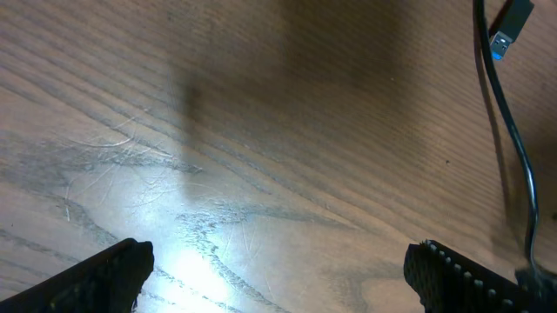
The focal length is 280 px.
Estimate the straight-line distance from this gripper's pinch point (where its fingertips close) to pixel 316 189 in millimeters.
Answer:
90

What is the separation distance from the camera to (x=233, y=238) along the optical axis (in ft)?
0.58

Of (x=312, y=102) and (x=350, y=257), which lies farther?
(x=350, y=257)

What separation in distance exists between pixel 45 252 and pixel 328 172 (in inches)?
6.77

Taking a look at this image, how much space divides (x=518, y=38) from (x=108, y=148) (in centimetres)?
26.7

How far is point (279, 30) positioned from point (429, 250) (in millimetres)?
133

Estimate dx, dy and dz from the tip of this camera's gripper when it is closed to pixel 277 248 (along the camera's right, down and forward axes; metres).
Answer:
(-0.001, 0.025, 0.088)

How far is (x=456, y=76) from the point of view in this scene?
0.604ft

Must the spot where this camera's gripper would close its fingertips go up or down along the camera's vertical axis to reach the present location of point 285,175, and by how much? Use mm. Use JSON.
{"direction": "up", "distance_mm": 22}

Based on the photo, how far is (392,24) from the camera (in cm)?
17.1

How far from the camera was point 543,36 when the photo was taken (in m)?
0.19

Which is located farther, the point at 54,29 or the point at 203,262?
the point at 203,262

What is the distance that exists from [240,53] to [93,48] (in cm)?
7.6

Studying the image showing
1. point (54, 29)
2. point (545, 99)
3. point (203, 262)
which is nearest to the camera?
point (54, 29)

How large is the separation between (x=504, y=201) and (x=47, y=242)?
303 mm

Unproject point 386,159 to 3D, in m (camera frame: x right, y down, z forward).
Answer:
(0.070, 0.002, 0.186)

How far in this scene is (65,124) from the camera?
0.493ft

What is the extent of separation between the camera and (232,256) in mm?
179

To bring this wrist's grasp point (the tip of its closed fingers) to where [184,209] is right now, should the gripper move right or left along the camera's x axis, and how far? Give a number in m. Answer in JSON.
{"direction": "left", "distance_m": 0.057}

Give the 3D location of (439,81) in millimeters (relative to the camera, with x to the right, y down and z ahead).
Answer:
(103, -49, 183)

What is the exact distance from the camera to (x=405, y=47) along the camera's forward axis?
6.89 inches

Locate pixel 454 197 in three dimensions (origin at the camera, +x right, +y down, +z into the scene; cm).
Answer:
(12.4, 2.9, 20.0)

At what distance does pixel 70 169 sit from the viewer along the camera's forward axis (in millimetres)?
154

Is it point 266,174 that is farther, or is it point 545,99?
point 545,99

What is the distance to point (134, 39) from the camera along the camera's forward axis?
0.489 ft

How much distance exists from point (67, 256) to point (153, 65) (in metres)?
0.12

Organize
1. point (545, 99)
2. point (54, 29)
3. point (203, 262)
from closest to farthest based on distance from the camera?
1. point (54, 29)
2. point (203, 262)
3. point (545, 99)
